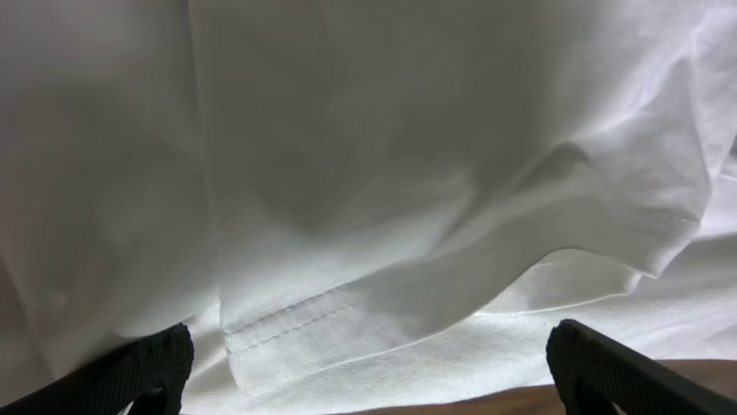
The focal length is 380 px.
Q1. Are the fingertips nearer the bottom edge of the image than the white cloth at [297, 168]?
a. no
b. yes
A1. b

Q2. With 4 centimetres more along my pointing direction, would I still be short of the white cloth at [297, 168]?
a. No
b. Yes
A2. a

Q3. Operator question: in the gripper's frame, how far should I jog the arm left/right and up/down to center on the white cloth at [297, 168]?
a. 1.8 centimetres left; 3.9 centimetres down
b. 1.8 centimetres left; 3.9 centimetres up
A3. b

